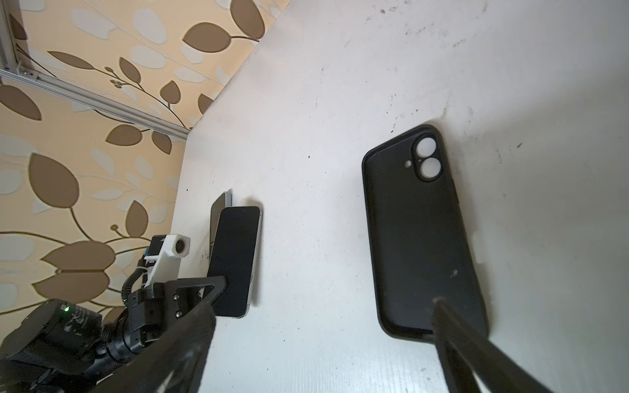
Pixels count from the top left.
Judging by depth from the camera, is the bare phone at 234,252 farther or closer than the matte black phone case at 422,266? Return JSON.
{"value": "farther"}
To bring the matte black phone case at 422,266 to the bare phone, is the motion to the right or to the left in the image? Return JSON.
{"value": "left"}
